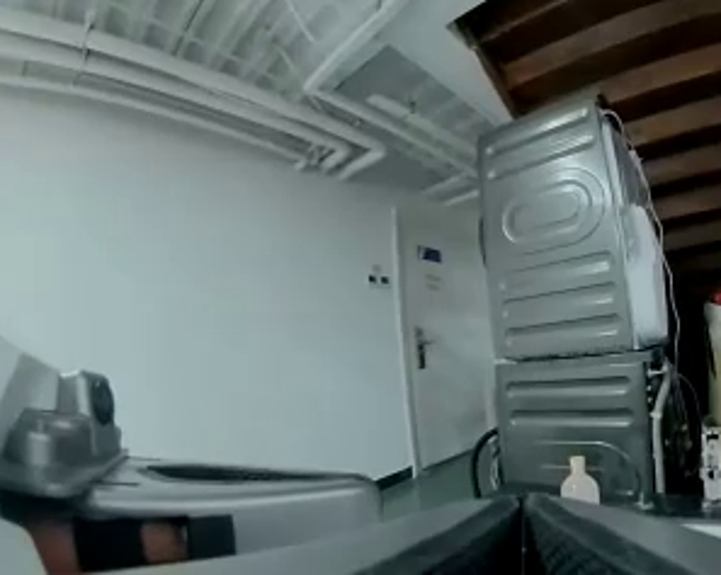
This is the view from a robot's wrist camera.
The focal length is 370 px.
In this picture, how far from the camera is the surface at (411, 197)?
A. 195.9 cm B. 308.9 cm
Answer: B.
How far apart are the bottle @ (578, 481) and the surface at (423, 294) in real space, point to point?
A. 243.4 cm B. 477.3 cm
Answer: A.
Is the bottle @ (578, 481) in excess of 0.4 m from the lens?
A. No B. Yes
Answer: B.
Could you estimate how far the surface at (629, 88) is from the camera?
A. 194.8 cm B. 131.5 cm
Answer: B.
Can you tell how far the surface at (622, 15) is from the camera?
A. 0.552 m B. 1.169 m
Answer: B.
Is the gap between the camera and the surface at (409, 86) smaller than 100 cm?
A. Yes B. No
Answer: B.
